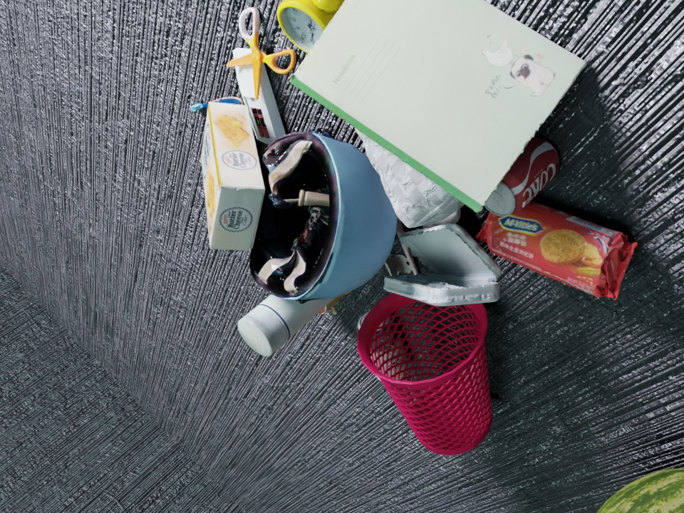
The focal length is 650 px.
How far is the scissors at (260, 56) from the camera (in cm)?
89.1
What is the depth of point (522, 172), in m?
0.675
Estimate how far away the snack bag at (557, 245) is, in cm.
74.2
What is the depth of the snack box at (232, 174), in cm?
90.3
